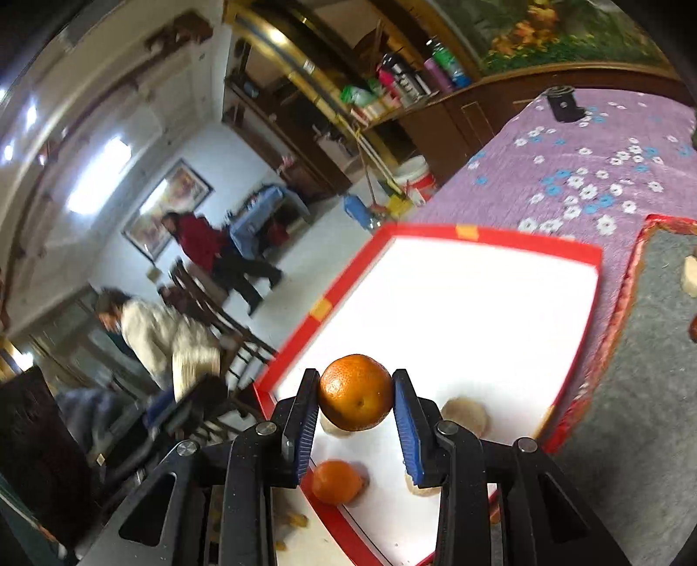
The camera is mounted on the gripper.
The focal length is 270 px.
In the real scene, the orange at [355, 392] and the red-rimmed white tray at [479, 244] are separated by 20.6 cm, point to point.
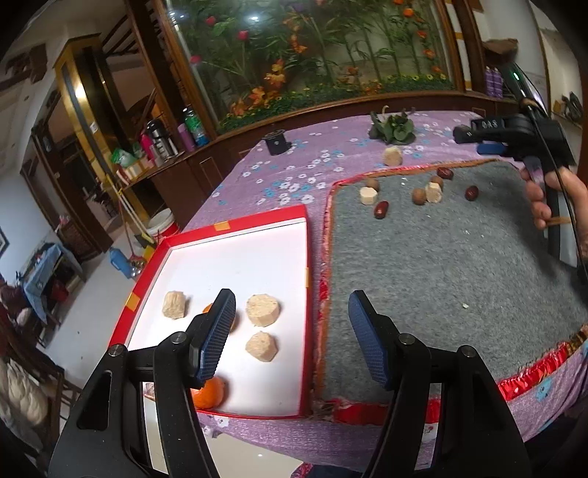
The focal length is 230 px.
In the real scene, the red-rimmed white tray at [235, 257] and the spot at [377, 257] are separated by 18.8 cm, point to point.
